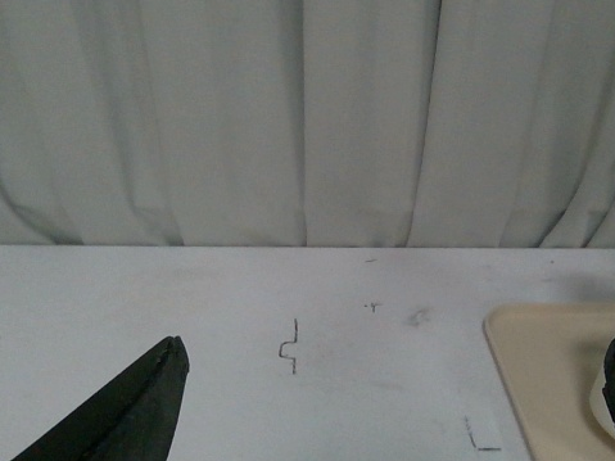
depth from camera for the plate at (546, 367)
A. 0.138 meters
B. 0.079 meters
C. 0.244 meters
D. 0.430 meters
D
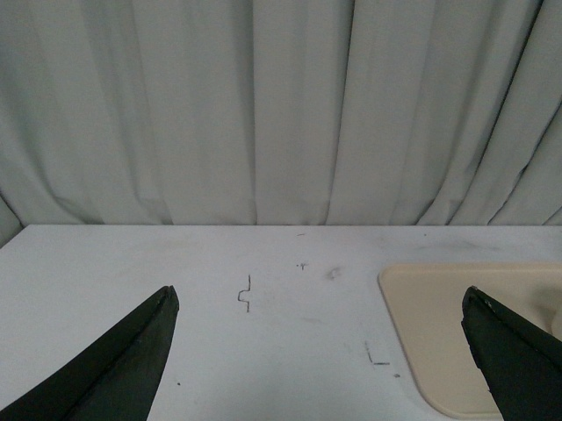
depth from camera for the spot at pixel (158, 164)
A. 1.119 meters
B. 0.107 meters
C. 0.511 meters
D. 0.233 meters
C
